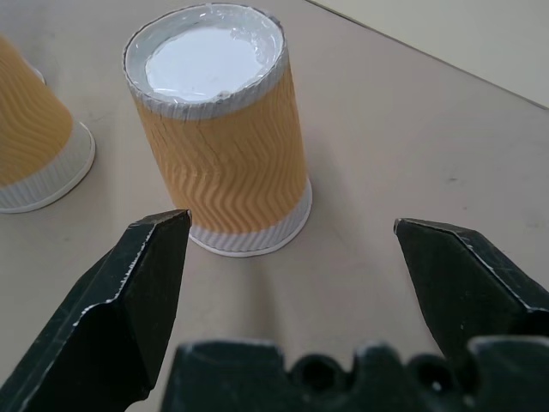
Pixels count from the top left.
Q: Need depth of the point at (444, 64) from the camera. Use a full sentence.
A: The camera sees the point at (444, 64) at a depth of 231 millimeters.
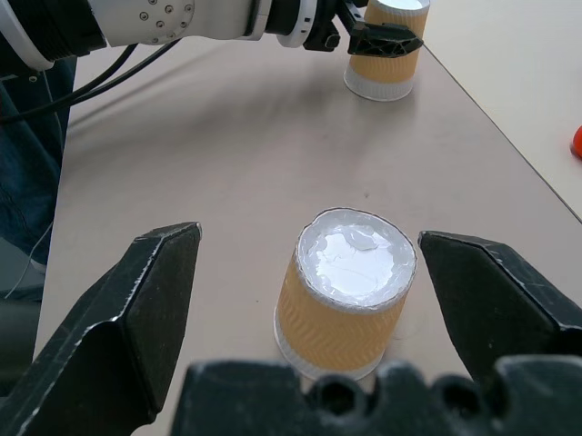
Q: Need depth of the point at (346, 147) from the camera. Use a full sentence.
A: The camera sees the point at (346, 147) at a depth of 321 millimeters.
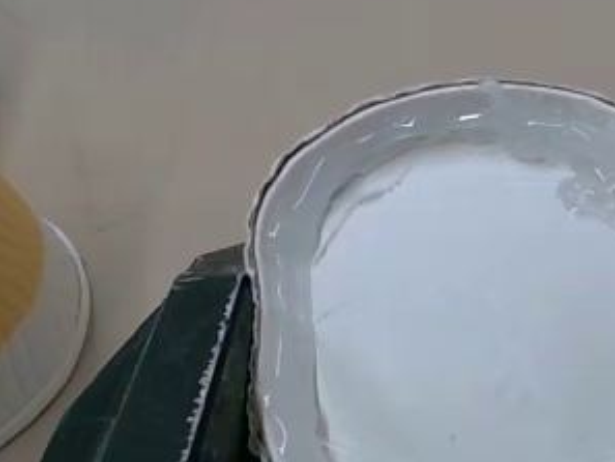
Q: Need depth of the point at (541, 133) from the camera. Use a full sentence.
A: The camera sees the point at (541, 133) at a depth of 84 millimeters.
